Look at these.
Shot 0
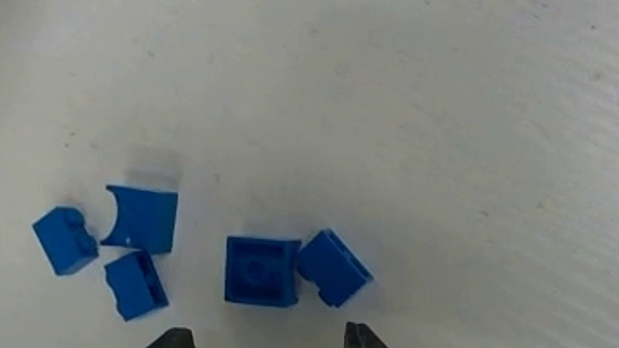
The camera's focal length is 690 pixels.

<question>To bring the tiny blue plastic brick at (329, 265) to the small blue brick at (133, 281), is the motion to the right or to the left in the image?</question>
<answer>Left.</answer>
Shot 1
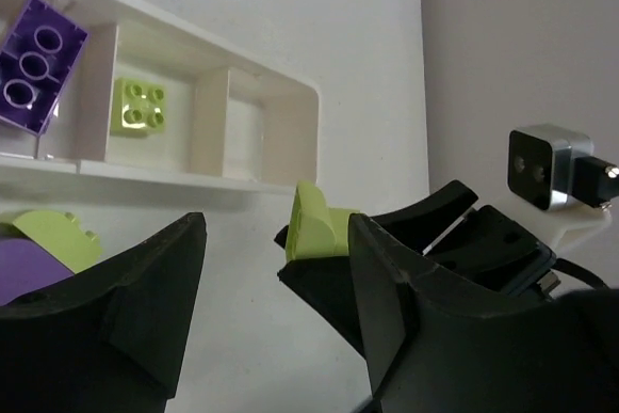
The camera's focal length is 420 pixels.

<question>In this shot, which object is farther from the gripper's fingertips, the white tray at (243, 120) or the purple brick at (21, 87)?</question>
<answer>The white tray.</answer>
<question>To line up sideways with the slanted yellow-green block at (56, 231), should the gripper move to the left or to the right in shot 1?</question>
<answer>Left.</answer>
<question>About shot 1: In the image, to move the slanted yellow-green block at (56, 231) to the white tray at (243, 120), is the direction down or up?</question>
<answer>Up.</answer>
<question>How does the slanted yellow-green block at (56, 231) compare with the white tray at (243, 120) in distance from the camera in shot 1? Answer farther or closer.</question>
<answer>Closer.</answer>
